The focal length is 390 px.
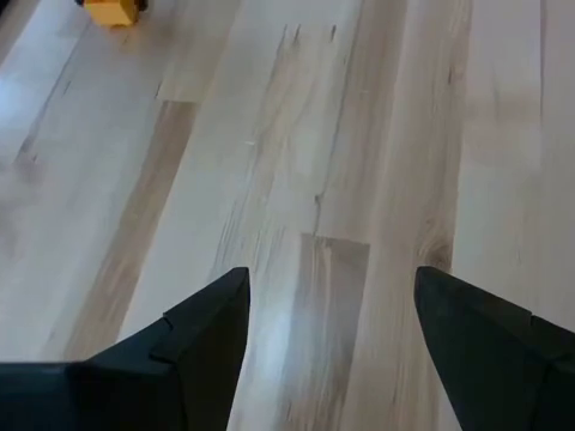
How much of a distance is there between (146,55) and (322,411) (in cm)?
28.1

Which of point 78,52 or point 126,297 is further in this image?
point 78,52

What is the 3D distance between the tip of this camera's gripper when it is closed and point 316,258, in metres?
0.109

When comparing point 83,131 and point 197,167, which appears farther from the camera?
point 83,131

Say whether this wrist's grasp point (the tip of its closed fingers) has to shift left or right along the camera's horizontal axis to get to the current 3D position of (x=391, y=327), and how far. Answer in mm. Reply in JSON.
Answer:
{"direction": "right", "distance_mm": 41}

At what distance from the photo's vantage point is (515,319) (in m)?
0.071

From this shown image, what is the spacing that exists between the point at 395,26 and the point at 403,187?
5.01 inches

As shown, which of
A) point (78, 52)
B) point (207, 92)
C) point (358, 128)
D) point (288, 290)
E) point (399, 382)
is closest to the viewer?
point (399, 382)

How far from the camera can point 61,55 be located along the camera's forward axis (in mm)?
322

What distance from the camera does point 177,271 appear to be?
0.754 ft

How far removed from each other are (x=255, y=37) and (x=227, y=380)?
10.60 inches

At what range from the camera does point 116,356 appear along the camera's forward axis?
0.060 meters

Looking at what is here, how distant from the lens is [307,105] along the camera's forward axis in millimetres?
260

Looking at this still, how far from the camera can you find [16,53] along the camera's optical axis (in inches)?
13.12

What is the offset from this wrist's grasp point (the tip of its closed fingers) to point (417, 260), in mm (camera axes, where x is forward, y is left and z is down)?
(99, -58, 4)

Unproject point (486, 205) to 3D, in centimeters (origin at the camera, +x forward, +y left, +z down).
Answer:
(21.3, -11.1, -0.6)

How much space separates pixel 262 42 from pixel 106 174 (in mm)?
148

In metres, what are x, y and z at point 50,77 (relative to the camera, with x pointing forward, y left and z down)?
(0.314, 0.190, -0.111)

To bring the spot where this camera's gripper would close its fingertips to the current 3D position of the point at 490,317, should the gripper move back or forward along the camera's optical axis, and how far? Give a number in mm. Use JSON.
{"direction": "back", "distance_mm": 37}

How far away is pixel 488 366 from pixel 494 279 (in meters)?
0.144

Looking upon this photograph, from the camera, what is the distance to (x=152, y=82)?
11.54 inches

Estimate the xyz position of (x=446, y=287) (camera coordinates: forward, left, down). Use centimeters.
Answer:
(8.8, -3.7, 1.7)

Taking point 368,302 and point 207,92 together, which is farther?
point 207,92

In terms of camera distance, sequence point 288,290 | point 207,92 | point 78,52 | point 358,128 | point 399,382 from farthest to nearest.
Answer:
point 78,52, point 207,92, point 358,128, point 288,290, point 399,382

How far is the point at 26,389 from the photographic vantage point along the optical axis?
36mm

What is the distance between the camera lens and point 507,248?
0.202m
